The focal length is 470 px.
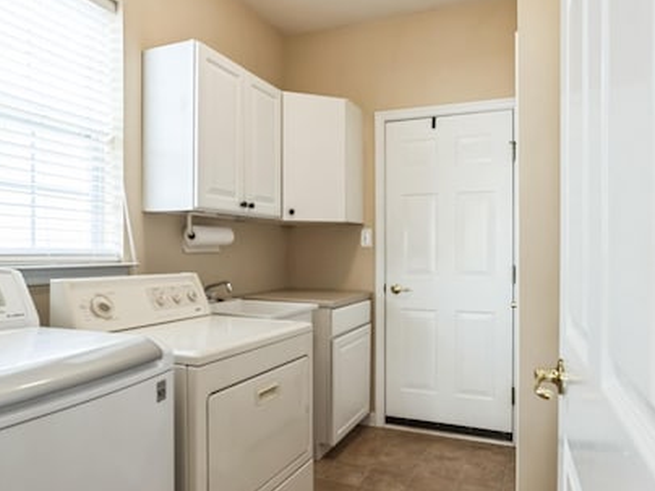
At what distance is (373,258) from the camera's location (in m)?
3.27

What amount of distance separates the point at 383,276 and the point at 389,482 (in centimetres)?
130

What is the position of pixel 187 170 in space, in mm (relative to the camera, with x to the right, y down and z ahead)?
(-636, -337, 2162)

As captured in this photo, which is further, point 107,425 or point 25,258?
point 25,258

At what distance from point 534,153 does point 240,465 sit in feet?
5.08

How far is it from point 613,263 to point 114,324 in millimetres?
1656

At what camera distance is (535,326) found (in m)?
1.82

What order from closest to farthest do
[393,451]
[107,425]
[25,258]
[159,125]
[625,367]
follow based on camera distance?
[625,367] < [107,425] < [25,258] < [159,125] < [393,451]

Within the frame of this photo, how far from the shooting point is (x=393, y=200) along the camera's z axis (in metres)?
3.25

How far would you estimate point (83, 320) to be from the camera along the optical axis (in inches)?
65.2

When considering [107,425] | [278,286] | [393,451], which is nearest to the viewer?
[107,425]

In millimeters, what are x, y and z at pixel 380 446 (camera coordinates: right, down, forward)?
(325, 1244, 2897)

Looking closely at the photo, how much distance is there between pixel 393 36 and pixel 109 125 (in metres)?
2.01

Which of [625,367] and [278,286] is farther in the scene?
[278,286]

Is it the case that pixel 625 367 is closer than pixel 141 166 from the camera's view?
Yes

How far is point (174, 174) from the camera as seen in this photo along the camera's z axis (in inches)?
86.1

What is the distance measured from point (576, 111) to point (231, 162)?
6.13 feet

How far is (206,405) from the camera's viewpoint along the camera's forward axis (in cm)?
136

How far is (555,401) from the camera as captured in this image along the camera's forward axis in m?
1.78

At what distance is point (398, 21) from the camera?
10.6ft

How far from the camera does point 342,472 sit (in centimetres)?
254

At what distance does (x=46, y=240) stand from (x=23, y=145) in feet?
1.20

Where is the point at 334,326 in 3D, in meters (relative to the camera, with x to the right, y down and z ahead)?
(0.04, 0.47, 2.71)
